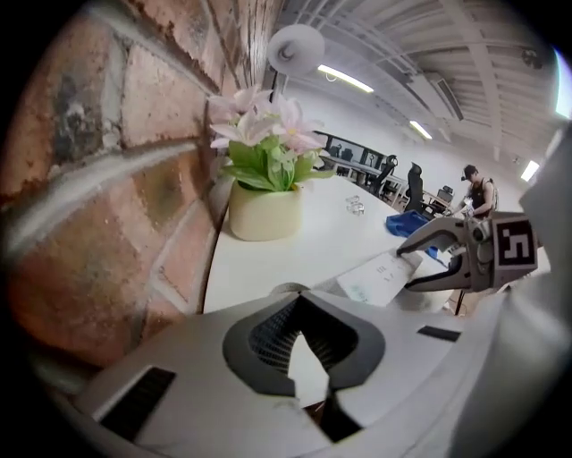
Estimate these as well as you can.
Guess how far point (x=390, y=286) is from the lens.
13.5 cm.
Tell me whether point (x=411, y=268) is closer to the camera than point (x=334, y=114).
Yes.
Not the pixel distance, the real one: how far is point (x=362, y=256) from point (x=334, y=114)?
430.1 cm.
